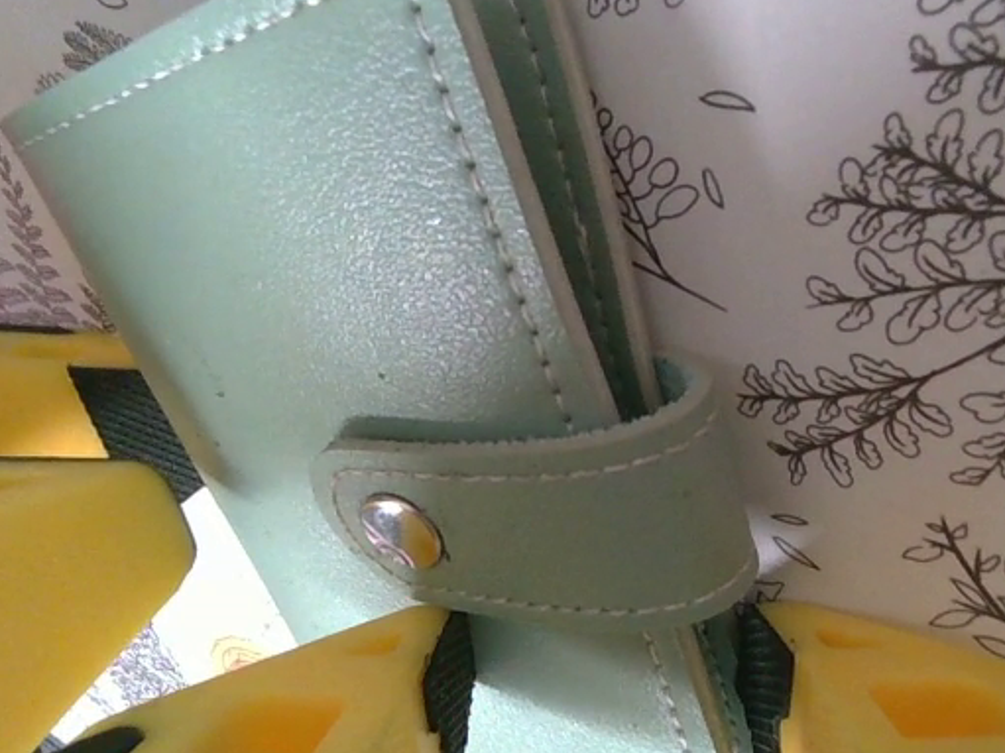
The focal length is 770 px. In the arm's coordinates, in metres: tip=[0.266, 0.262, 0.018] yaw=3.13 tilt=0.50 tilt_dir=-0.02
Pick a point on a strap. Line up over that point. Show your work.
Strap: pixel (555, 521)
Going straight down, the gripper lands at: (609, 635)
Error right in the picture: about 0.003 m
Error up in the picture: about 0.028 m
Picture right, in the arm's axes = (cos(yaw), sin(yaw)) = (cos(3.13), sin(3.13)) = (-1.000, 0.012)
Picture up, in the arm's axes = (-sin(yaw), cos(yaw)) = (-0.012, -1.000)
Move = error right * picture right + error up * picture up = 0.003 * (-1.000, 0.012) + 0.028 * (-0.012, -1.000) = (-0.003, -0.028) m
New position = tip + move = (0.266, 0.262) + (-0.003, -0.028) = (0.263, 0.234) m
Length of the move = sqrt((-0.003)^2 + (-0.028)^2) = 0.028 m
Lined up to begin with (within 0.02 m)? 0.028 >= 0.02, so no
